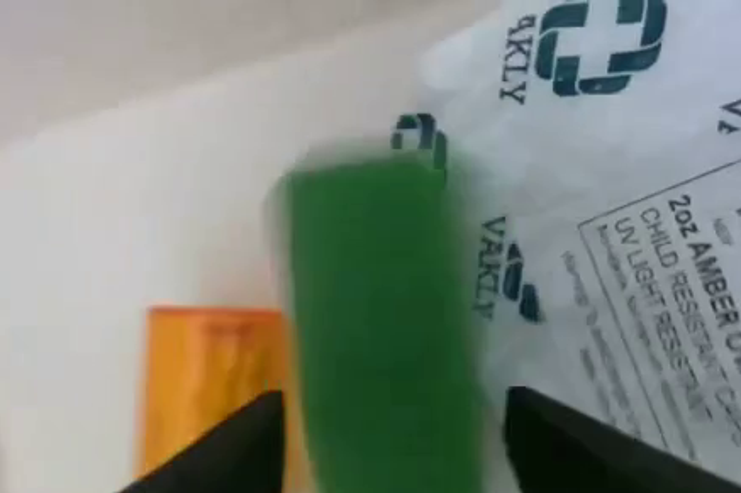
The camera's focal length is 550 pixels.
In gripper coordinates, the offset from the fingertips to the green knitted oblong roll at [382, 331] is 0.1 cm to the left, 1.2 cm up and 1.1 cm forward.
